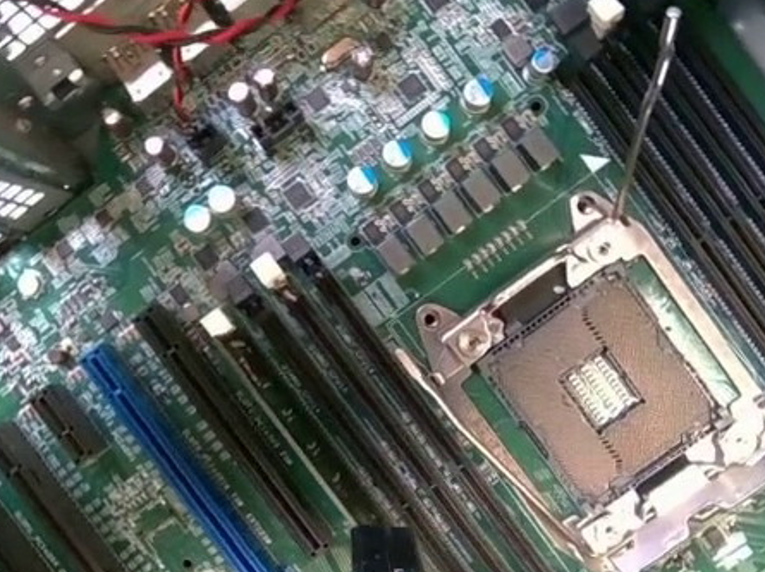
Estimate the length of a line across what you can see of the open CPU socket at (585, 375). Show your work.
True size ≈ 8.9 cm
Opposite edges: (516, 279), (696, 528)
Size in pixels = √((696 − 516)² + (528 − 279)²) = 307 px
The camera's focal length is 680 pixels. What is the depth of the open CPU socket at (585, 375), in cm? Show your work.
Depth = focal length × true size / size in pixels = 680 × 8.9 / 307 = 19.7 cm
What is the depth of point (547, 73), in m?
0.191
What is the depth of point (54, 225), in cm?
20.9
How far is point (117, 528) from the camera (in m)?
0.214
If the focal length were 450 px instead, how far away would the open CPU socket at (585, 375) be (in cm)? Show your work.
Depth = focal length × true size / size in pixels = 450 × 8.9 / 307 = 13.0 cm
